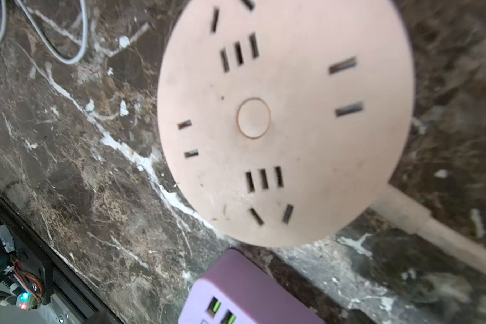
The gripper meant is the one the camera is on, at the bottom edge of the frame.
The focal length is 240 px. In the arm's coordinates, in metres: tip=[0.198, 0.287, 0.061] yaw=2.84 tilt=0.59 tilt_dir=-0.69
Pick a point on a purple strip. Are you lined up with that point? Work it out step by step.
Purple strip: pixel (259, 309)
Spot straight below the gripper: (271, 261)
Error right in the picture ≈ 0.004 m
Error up in the picture ≈ -0.011 m
Picture right, in the arm's axes = (cos(yaw), sin(yaw)) = (cos(2.84), sin(2.84)) = (-0.955, 0.297)
Picture up, in the arm's axes = (-sin(yaw), cos(yaw)) = (-0.297, -0.955)
Move = error right × picture right + error up × picture up = 0.004 × (-0.955, 0.297) + (-0.011) × (-0.297, -0.955) = (-0.001, 0.012) m
Goal = tip + move = (0.198, 0.287) + (-0.001, 0.012) = (0.197, 0.299) m
Distance to move = √((-0.001)² + 0.012²) = 0.012 m
Lined up (within 0.02 m)? 0.012 < 0.02, so yes
